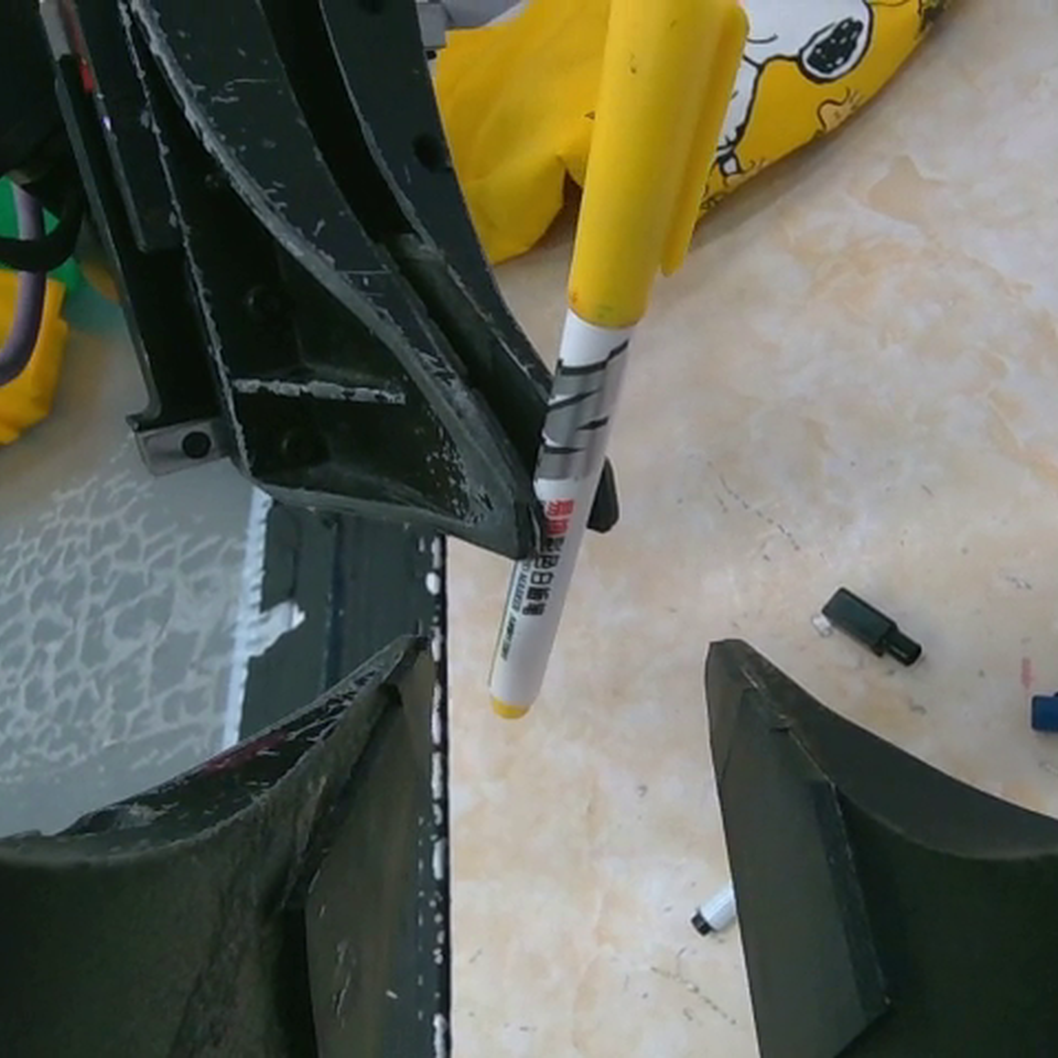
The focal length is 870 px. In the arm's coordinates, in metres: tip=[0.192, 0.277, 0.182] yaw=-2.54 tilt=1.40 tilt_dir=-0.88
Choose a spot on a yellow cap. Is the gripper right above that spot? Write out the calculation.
Yellow cap: at (671, 49)
Going straight down, the gripper lands at: (806, 826)
Error right in the image ≈ 0.048 m (measured in the arm's xy plane; from this camera angle, the point appears left of the landing spot)
Error up in the image ≈ 0.031 m
Image right, in the arm's axes = (cos(yaw), sin(yaw)) = (cos(-2.54), sin(-2.54)) = (-0.824, -0.566)
Image up, in the arm's axes = (-sin(yaw), cos(yaw)) = (0.566, -0.824)
Move = error right × image right + error up × image up = 0.048 × (-0.824, -0.566) + 0.031 × (0.566, -0.824) = (-0.022, -0.053) m
New position = tip + move = (0.192, 0.277) + (-0.022, -0.053) = (0.170, 0.224) m
Distance to move = √((-0.022)² + (-0.053)²) = 0.057 m
Lined up (within 0.02 m)? 0.057 ≥ 0.02, so no
